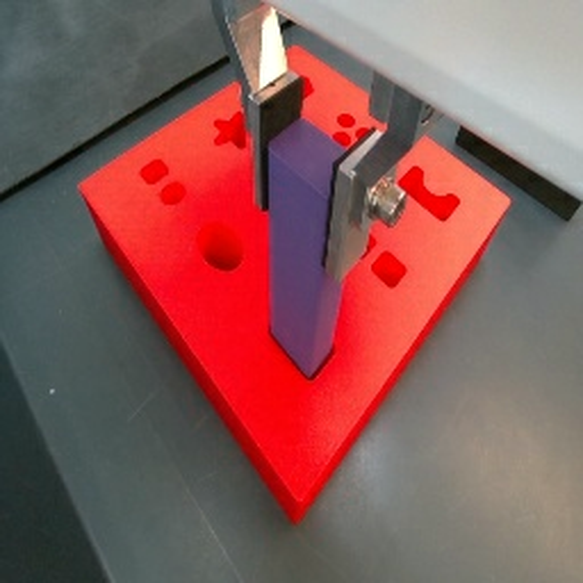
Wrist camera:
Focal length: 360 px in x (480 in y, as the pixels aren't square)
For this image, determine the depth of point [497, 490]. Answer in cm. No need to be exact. 22
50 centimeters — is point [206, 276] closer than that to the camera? yes
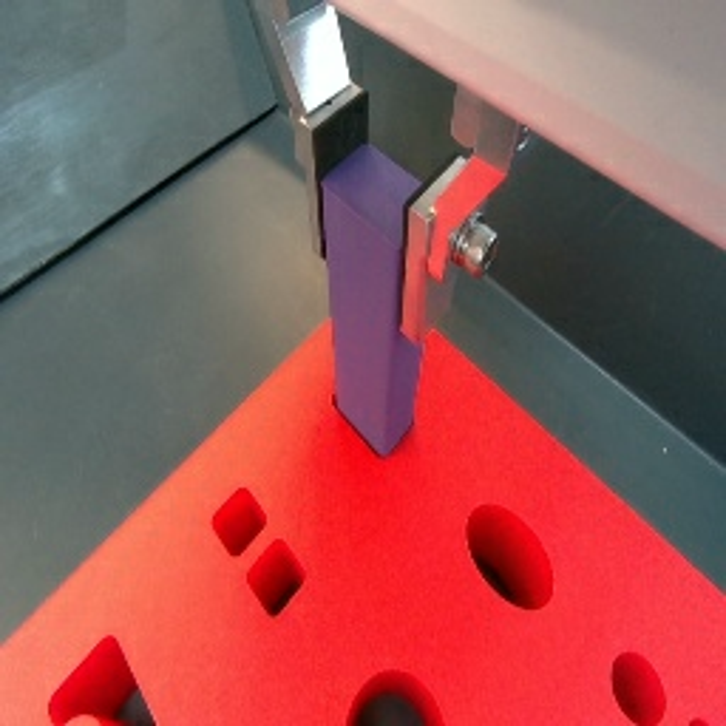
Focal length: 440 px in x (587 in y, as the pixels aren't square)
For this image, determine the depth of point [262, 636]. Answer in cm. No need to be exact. 16
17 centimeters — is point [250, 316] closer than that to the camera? no
